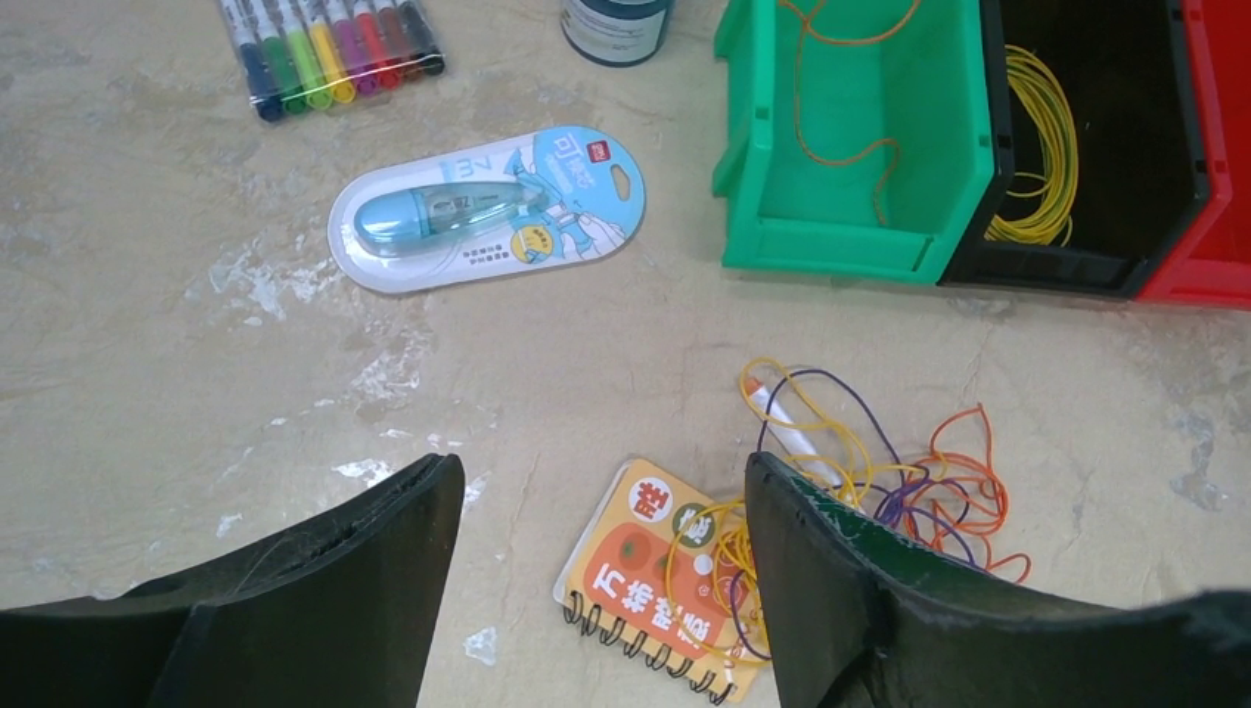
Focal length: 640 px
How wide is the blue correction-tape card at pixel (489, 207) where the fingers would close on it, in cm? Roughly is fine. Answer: Roughly 7 centimetres.
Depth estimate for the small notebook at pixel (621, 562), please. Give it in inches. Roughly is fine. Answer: The small notebook at pixel (621, 562) sits about 12 inches away.
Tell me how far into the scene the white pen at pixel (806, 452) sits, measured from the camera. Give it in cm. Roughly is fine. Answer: Looks like 34 centimetres.
